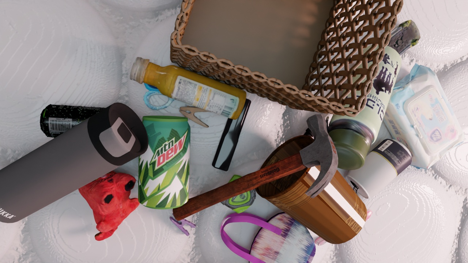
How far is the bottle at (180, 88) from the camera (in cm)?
55.3
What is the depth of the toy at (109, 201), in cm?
56.6
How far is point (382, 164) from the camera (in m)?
0.609
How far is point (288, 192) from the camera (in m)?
0.528
